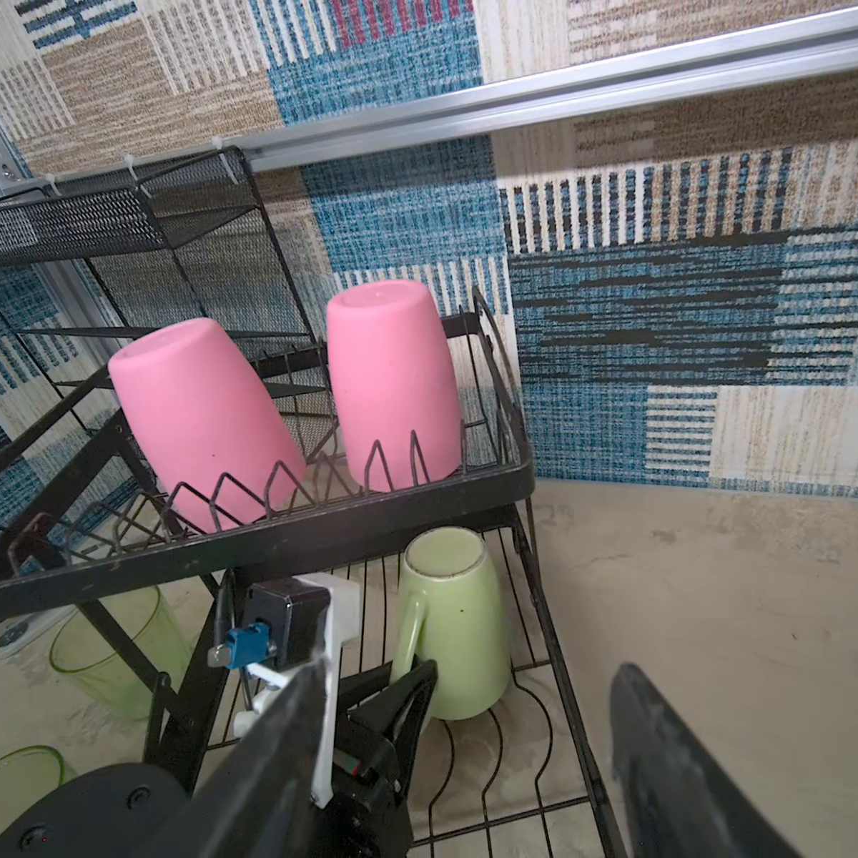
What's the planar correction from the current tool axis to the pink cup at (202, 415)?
Left 14.7 cm, down 2.5 cm.

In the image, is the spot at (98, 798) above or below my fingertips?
Below.

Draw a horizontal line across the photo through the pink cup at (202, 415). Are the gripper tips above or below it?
Below.

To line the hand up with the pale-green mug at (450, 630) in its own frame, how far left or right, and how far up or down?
Left 1.4 cm, down 16.9 cm.

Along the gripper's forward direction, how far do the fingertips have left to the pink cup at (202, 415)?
17.3 cm.

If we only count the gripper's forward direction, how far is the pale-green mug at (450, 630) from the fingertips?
16.8 cm.

